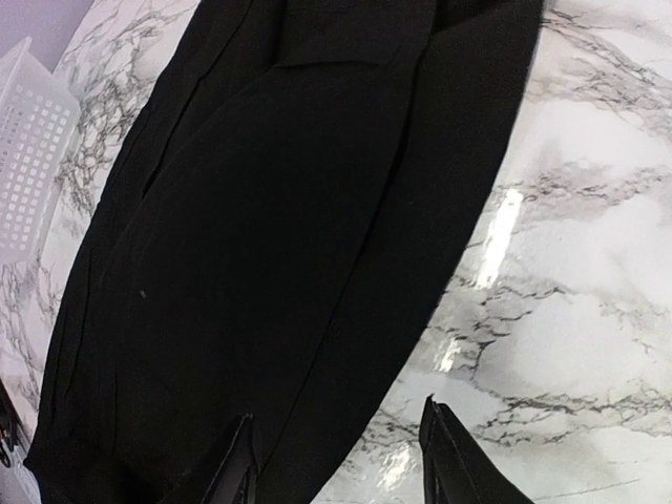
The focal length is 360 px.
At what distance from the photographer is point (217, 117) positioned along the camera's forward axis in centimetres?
19.0

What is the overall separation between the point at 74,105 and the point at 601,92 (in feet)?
1.524

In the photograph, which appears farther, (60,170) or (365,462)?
(60,170)

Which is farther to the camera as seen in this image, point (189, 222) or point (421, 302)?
point (189, 222)

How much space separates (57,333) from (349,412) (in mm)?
279

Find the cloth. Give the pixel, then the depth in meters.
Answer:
[273, 210], 0.171 meters

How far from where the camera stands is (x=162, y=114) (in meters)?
0.240

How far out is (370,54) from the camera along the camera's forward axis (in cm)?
16.1

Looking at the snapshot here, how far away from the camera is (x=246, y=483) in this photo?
84mm

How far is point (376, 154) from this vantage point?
15.6 centimetres

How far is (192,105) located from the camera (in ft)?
0.718

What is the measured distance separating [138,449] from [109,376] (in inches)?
2.19

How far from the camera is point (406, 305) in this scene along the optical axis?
15.1 cm

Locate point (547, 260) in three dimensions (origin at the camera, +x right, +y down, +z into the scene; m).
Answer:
(0.094, 0.005, 0.135)

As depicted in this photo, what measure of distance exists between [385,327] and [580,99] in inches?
5.75

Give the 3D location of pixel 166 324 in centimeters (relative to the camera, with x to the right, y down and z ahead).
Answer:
(-9.0, 4.2, 18.7)

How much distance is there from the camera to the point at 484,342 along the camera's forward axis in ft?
0.461

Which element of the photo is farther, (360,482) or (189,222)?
(189,222)
